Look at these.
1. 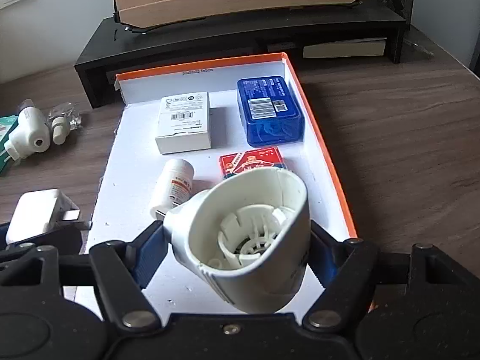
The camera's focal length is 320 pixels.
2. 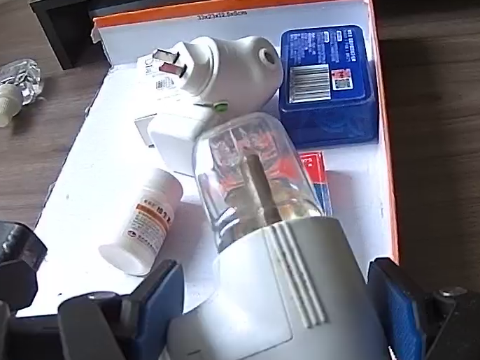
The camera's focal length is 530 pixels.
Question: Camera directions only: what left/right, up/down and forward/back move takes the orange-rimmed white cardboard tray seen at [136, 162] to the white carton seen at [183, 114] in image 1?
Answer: Right 2.1 inches, up 2.1 inches, forward 0.3 inches.

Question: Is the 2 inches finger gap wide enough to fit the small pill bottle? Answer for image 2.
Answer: Yes.

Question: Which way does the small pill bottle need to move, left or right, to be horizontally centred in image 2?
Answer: Right.

